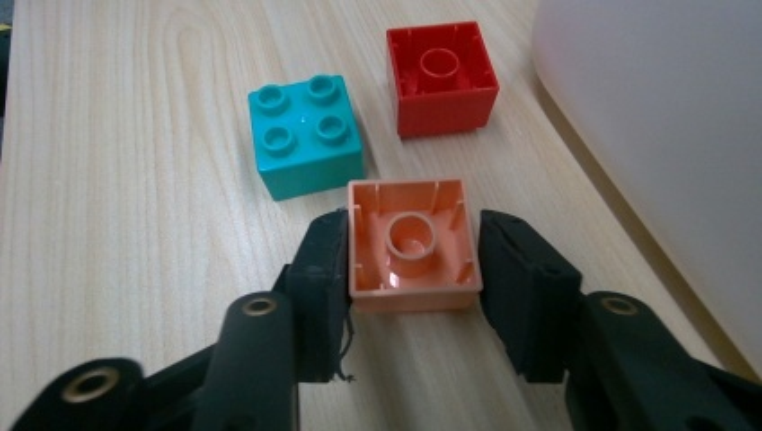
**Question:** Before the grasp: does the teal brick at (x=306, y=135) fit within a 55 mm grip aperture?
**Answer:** yes

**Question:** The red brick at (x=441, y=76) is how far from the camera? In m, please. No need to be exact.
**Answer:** 0.12 m

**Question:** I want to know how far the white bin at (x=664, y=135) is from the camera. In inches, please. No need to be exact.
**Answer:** 4 in

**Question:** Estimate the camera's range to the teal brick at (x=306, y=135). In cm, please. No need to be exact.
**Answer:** 12 cm

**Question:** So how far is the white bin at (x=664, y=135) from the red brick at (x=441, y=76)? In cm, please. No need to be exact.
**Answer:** 6 cm

